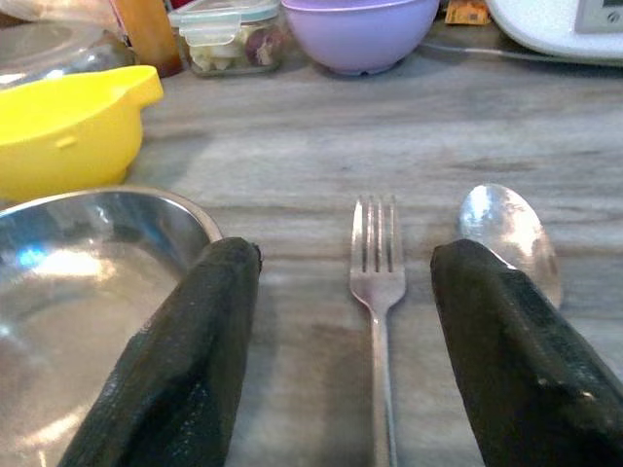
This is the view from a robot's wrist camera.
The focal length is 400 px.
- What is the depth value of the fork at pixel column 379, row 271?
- 168 mm
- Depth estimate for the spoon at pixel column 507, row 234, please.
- 162 mm
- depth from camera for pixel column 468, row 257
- 87 mm
